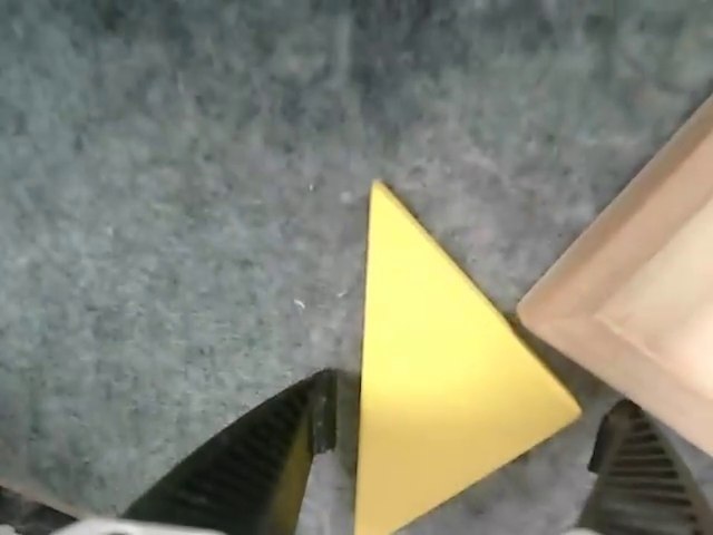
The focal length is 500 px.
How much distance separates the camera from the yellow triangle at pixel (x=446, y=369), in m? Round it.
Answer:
It's 0.13 m away.
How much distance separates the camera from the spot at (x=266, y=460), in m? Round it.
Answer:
It's 0.09 m away.
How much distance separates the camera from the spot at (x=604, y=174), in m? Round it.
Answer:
It's 0.11 m away.
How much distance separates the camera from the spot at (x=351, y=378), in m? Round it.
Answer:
It's 0.14 m away.
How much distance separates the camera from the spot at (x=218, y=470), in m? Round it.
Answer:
It's 0.09 m away.
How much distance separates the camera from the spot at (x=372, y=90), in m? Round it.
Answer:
It's 0.10 m away.
